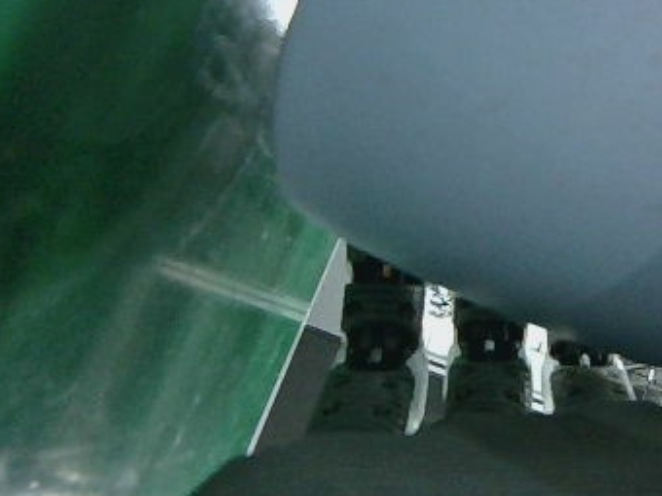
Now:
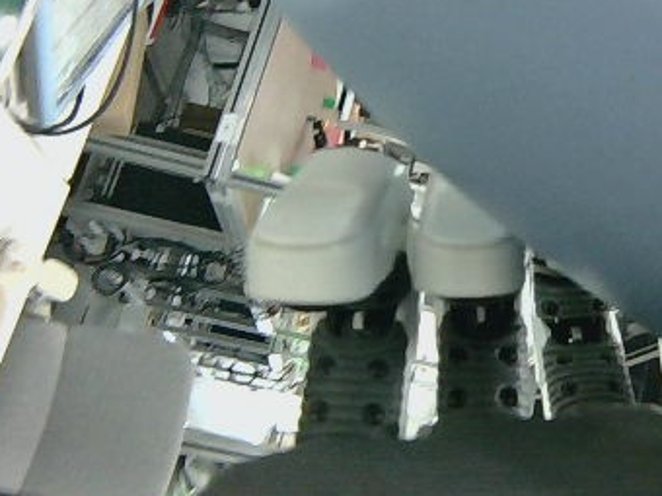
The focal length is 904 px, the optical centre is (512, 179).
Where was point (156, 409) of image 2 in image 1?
hidden
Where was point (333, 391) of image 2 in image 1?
moved
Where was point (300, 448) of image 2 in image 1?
on the gripper
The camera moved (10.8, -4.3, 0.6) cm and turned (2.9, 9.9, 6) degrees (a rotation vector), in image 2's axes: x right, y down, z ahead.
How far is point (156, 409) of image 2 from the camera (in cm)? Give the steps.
Same point in image 1: hidden, so can't triangulate
Depth by eye ≈ 174.4 cm
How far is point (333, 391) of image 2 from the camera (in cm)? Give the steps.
Same point in image 1: it moved, so can't triangulate
Depth by eye ≈ 15.3 cm
